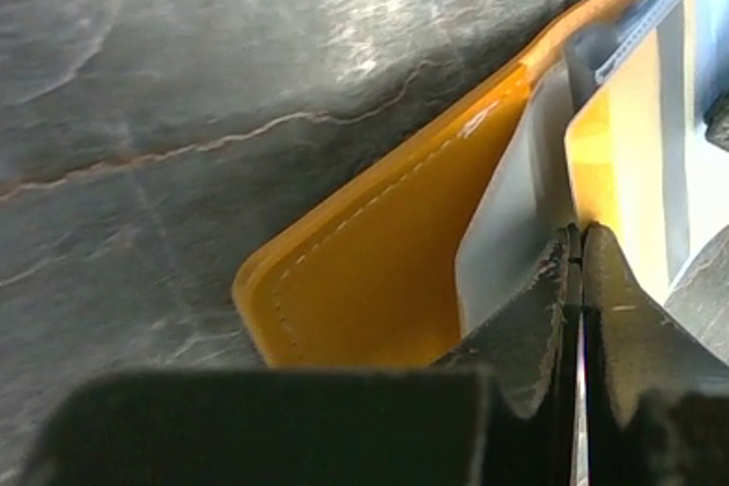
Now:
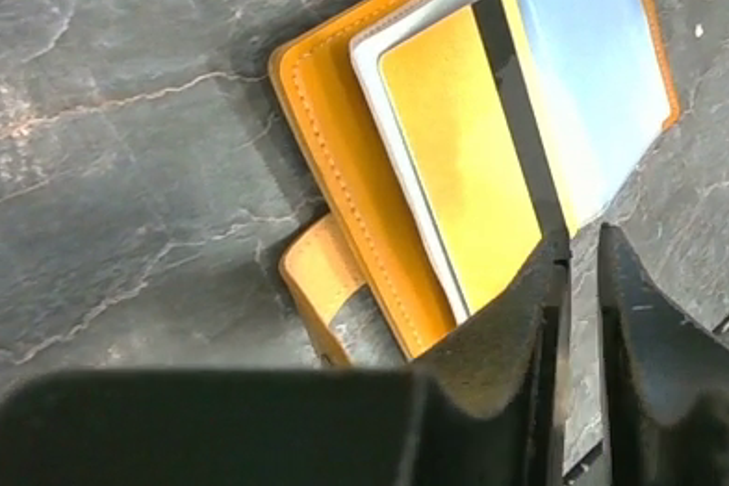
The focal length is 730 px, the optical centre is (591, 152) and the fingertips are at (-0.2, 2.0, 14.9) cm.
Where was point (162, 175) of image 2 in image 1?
[201, 252]
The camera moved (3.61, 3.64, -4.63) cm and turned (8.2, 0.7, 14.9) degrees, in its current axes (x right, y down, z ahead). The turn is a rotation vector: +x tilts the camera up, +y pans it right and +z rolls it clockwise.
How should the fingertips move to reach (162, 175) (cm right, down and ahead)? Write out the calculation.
In image 1: (201, 252)
Lens distortion: small
Corrected for the turn = (201, 252) rotated by (-8.2, -0.7, -14.9) degrees = (228, 466)
Parallax in y = 466 − 175 = 291 px
Pixels from centre = 466 − 152 = 314 px
Depth = (focal length × move down − pixels from centre × move ahead) / parallax = (730 × 3.64 − 314 × (-4.63)) / 291 = (2657.2 − (-1453.82)) / 291 = 4111.02 / 291 = 14.1 cm
Right of the camera = (x − centre x) × depth / focal length = (162 − 591) × 14.1 / 730 = -8.3 cm
Down from the camera = (y − centre y) × depth / focal length = (175 − 152) × 14.1 / 730 = 0.4 cm
From the fingertips = (right, down, depth) − fingertips = (-8.3, 0.4, 14.1) − (-0.2, 2.0, 14.9) = (-8.1, -1.6, -0.8) cm
Would closing now pinch that exact spot? no
